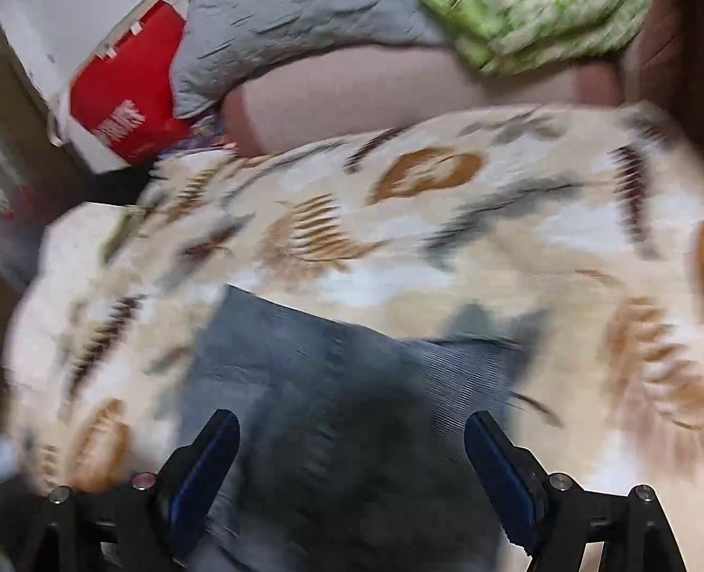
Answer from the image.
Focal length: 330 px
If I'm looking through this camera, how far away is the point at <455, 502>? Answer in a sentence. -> The camera sees the point at <455, 502> at a depth of 13 cm.
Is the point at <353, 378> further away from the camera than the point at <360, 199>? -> No.
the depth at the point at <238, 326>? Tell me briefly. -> The depth of the point at <238, 326> is 23 cm.
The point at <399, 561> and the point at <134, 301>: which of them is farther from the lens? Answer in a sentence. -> Of the point at <399, 561> and the point at <134, 301>, the more remote from the camera is the point at <134, 301>.
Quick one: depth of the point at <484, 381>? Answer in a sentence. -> The picture puts the point at <484, 381> at a depth of 18 cm.
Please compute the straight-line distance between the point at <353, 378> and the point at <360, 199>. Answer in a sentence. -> The Euclidean distance from the point at <353, 378> to the point at <360, 199> measures 25 cm.
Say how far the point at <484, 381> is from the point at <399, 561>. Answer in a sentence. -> The point at <484, 381> and the point at <399, 561> are 11 cm apart.
